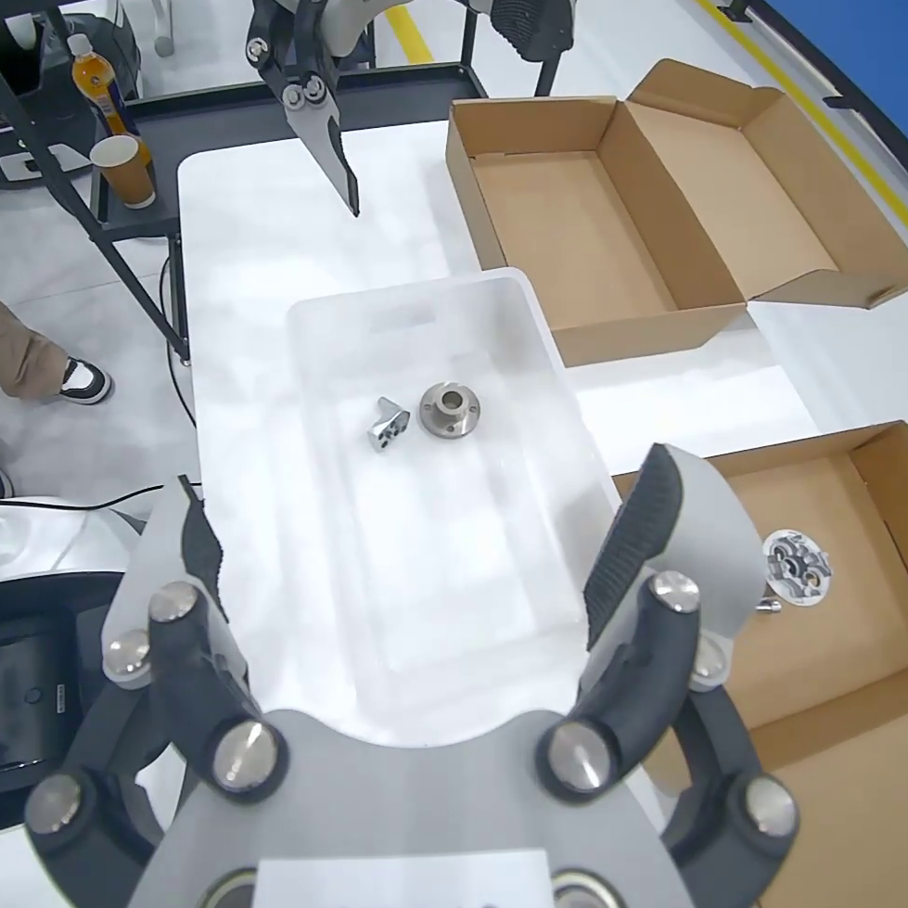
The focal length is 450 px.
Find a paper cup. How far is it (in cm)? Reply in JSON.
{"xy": [115, 154], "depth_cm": 66.9}
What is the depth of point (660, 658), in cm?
6.8
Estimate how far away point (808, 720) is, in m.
0.31
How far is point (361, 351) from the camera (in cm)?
41.9
